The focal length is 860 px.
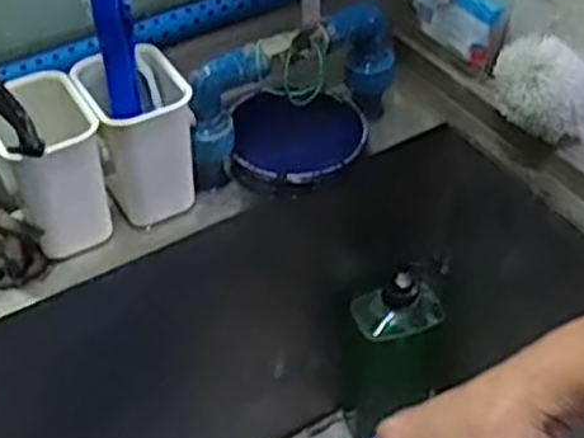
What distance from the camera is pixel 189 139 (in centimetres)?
66.1

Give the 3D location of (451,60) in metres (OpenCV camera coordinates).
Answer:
(0.146, -0.145, 0.793)

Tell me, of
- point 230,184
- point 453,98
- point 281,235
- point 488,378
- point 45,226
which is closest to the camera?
point 488,378

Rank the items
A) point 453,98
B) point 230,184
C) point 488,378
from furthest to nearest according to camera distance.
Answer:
point 453,98 > point 230,184 > point 488,378

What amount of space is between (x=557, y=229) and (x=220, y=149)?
11.13 inches

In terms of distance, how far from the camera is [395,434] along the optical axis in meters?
0.443

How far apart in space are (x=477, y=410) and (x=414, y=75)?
0.468 metres

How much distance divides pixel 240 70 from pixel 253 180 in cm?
10.2

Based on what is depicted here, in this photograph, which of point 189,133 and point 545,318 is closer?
point 189,133

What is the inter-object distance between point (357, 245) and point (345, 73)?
0.618 ft

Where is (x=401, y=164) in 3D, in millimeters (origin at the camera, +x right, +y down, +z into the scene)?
(103, -51, 809)

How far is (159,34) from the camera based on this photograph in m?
0.739

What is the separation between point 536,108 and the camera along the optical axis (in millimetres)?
669

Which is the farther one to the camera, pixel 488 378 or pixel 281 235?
pixel 281 235

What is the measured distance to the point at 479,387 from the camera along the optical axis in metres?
0.427

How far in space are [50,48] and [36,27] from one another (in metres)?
0.027

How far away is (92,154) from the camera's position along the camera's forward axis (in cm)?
61.9

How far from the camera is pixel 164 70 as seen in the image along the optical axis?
0.660 metres

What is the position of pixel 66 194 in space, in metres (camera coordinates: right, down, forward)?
(-0.160, -0.017, 0.617)

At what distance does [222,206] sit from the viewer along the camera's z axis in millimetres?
702

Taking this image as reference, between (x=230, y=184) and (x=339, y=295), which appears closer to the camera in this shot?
(x=230, y=184)

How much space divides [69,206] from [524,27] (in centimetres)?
41.2

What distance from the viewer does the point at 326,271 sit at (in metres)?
0.884
